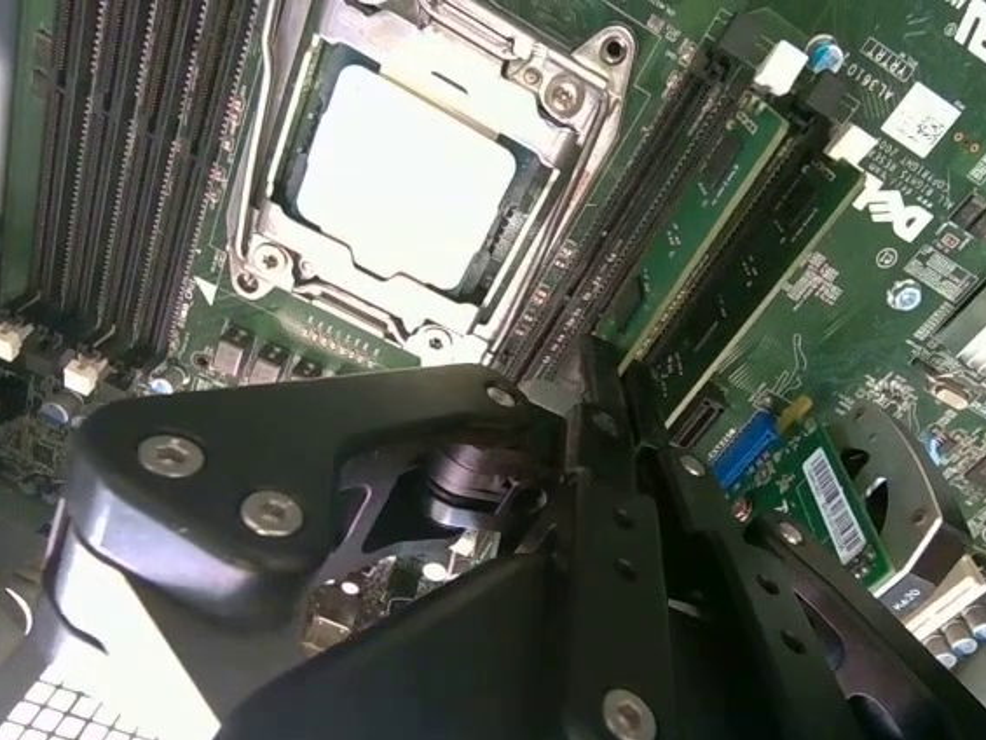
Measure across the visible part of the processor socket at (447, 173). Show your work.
Actual size: about 7.2 cm
Edges: (274, 125), (576, 210)
Size in the image = sqrt((576 - 274)^2 + (210 - 125)^2) = 314 px
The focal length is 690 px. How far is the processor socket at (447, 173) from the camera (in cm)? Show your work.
Distance from the camera = focal length * actual size / size in the image = 690 * 7.2 / 314 = 15.8 cm
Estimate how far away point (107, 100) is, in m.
0.159
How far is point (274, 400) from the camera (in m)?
0.090
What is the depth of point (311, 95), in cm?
15.2
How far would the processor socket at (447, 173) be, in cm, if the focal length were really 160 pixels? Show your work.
Distance from the camera = focal length * actual size / size in the image = 160 * 7.2 / 314 = 3.7 cm
